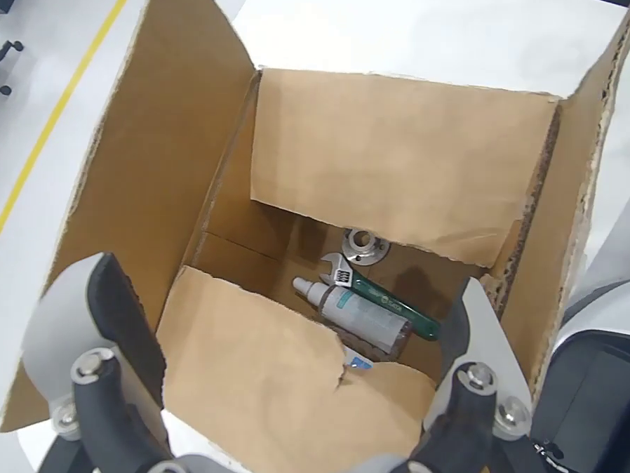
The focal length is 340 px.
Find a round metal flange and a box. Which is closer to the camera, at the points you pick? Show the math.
Round metal flange: at (363, 249), depth ≈ 38.1 cm
Box: at (223, 175), depth ≈ 29.7 cm
Compare the depths: 29.7 < 38.1
Answer: box
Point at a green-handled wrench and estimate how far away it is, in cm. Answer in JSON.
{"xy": [342, 275], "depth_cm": 38.7}
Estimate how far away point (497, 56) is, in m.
0.374
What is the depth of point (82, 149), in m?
1.658
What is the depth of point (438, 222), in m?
0.250
